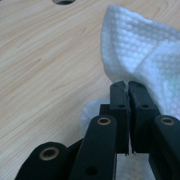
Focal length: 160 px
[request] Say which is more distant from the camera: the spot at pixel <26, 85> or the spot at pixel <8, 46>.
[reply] Looks like the spot at pixel <8, 46>.
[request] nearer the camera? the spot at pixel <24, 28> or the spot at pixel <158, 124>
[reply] The spot at pixel <158, 124>.
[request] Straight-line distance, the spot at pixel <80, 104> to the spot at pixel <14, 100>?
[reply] Just about 83 mm.
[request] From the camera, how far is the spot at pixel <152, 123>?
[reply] That's 69 mm.
